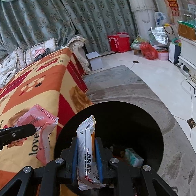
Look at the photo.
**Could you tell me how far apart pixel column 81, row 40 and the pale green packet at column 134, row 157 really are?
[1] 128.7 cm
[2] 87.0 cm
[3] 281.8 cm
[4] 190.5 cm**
[1]

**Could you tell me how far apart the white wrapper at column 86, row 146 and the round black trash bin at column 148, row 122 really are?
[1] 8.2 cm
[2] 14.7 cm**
[2]

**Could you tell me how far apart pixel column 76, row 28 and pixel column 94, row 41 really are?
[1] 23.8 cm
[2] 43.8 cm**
[2]

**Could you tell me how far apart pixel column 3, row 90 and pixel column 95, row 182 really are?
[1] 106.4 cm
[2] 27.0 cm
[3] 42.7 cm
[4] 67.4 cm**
[1]

